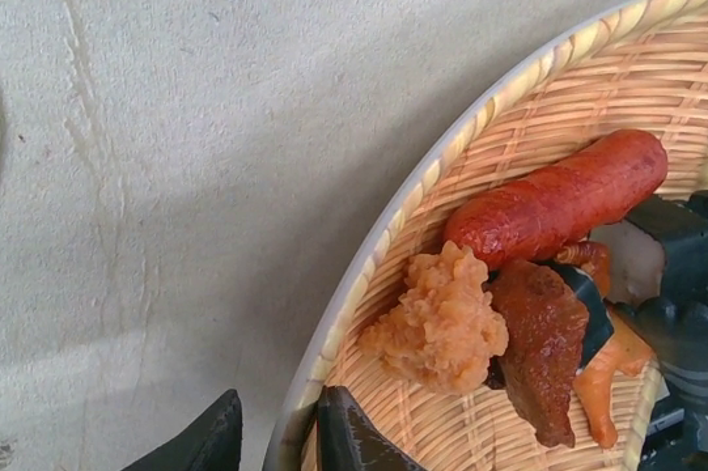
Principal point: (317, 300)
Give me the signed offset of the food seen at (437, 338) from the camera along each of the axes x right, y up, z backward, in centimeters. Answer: (3.3, -1.0, -15.2)
